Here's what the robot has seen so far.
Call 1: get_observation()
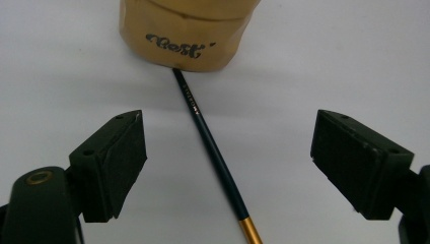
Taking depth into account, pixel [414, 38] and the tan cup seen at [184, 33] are 24 cm apart.
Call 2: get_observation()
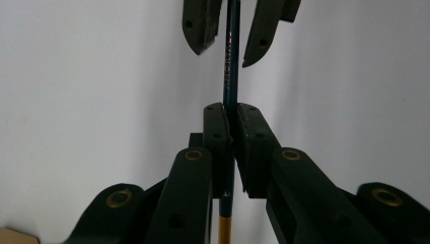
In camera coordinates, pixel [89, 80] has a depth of 21 cm.
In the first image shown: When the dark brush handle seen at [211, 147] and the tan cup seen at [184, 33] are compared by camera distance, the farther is the dark brush handle.
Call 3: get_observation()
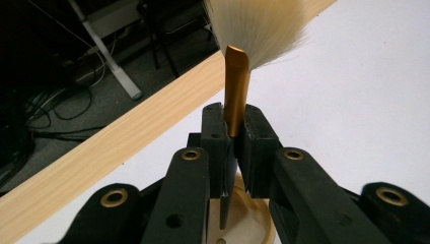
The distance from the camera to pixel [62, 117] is 134 cm.
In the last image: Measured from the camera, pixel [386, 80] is 29 cm away.
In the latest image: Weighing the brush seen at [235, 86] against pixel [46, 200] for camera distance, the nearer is the brush seen at [235, 86].
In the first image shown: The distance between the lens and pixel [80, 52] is 14 cm.
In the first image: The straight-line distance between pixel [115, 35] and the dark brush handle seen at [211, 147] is 10 cm.
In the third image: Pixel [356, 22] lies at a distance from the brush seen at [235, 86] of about 40 cm.
